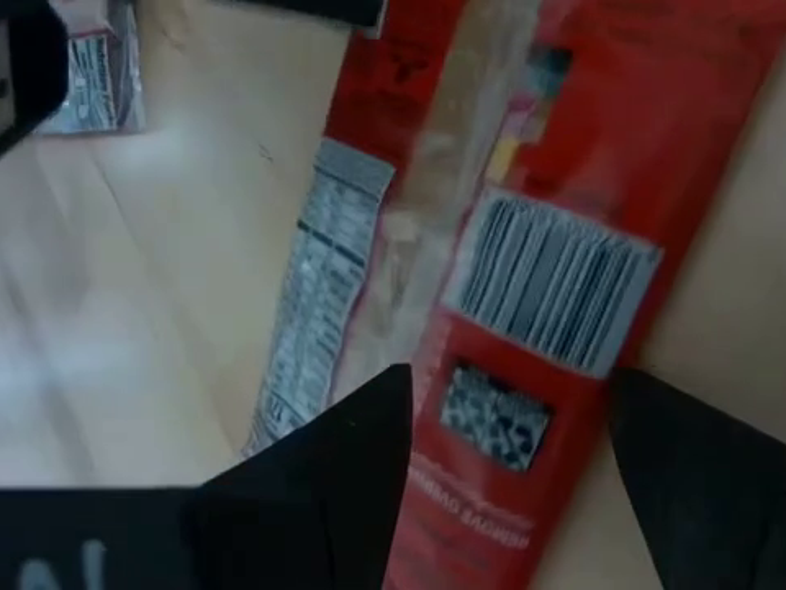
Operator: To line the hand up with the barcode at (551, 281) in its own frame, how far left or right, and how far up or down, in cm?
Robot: 0.6 cm right, 2.2 cm up
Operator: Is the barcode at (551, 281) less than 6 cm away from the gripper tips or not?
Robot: yes
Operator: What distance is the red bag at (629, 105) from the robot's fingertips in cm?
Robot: 6.0 cm
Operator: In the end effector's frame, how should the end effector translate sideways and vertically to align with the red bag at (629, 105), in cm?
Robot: 2.0 cm right, 5.6 cm up
